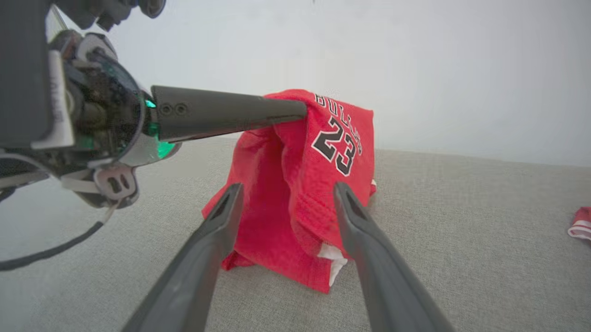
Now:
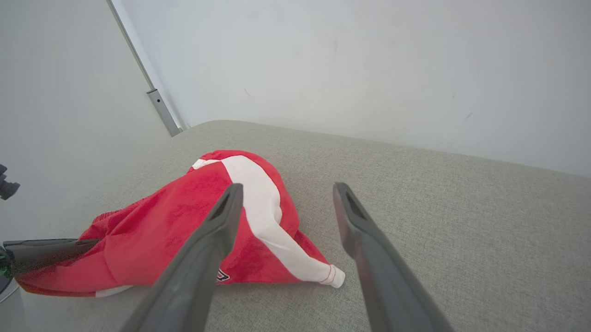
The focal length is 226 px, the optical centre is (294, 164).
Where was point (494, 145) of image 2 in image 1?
[427, 140]
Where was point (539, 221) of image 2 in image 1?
[450, 195]
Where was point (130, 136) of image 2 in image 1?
hidden
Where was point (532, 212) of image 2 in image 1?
[445, 189]
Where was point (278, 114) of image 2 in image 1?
hidden
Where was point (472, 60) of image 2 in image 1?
[398, 71]
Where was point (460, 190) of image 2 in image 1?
[391, 177]
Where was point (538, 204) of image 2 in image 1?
[451, 182]
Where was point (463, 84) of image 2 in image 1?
[395, 91]
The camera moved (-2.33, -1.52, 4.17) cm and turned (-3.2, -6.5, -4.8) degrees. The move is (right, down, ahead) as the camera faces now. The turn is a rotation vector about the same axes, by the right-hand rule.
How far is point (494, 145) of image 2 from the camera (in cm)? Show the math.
In image 1: (427, 140)
Lens distortion: too large to triangulate
Depth by eye ≈ 40.2 cm
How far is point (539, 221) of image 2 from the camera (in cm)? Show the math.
In image 1: (450, 195)
Lens distortion: too large to triangulate
Depth by eye ≈ 20.9 cm
